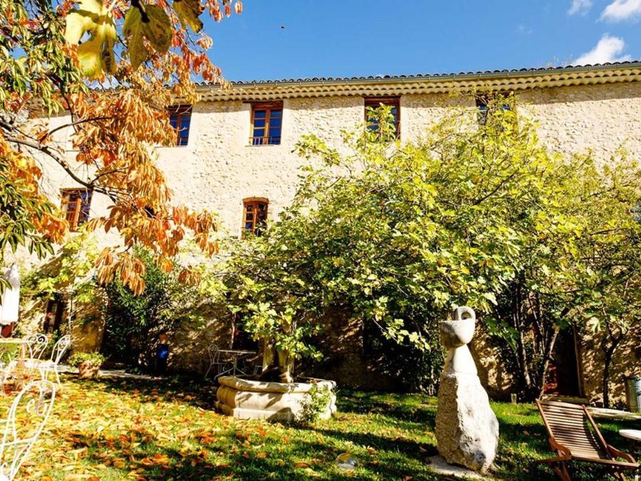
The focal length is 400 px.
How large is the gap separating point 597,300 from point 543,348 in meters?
4.36

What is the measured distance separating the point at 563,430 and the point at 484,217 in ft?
10.3

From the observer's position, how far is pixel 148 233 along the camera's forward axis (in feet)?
13.4

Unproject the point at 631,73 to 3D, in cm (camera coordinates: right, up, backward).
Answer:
(889, 480, -1195)

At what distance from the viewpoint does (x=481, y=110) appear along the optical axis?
41.9 ft

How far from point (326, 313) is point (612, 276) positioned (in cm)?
699

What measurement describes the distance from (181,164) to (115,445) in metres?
9.96

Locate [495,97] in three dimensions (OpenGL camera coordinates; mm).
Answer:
(4562, 3734, -10753)

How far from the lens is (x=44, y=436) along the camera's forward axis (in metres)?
4.88

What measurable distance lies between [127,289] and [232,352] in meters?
3.68

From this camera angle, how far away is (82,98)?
4271mm

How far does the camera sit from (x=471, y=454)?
4904mm

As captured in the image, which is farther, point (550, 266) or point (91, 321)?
point (91, 321)

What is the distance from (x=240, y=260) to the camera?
8.01 m

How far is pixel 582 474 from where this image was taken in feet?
17.1

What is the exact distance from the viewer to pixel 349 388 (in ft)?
36.0

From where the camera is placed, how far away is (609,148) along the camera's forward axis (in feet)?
39.7

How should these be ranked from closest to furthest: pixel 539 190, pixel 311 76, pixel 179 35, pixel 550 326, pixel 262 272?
pixel 179 35, pixel 539 190, pixel 262 272, pixel 550 326, pixel 311 76

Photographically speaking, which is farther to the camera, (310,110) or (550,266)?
(310,110)

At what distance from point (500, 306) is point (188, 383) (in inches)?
323

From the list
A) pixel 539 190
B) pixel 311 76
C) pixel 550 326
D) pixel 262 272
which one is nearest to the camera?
pixel 539 190

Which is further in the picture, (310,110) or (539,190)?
(310,110)

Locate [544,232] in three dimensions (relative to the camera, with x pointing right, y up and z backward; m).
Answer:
(3.32, 0.12, -6.14)
